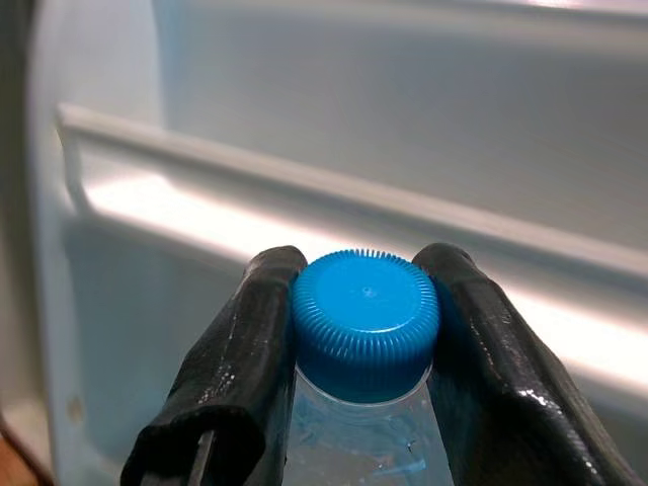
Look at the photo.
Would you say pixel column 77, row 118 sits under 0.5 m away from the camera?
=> yes
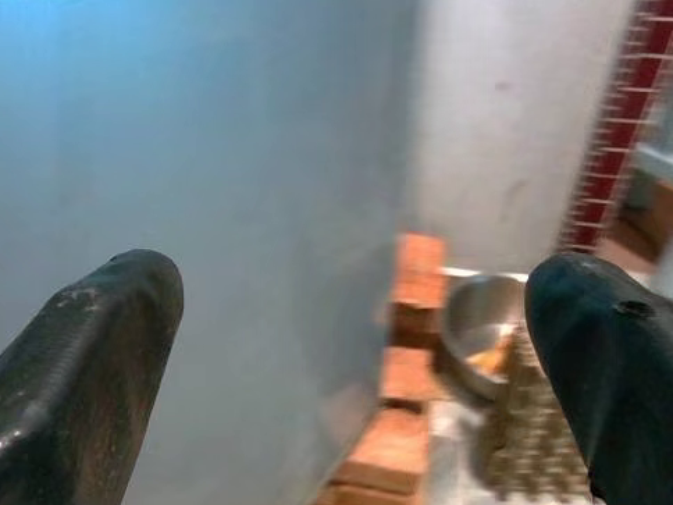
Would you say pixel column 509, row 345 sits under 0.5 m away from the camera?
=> no
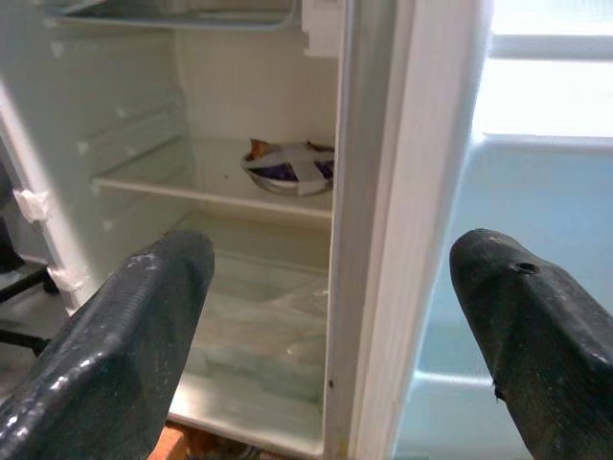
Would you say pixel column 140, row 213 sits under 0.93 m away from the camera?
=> yes
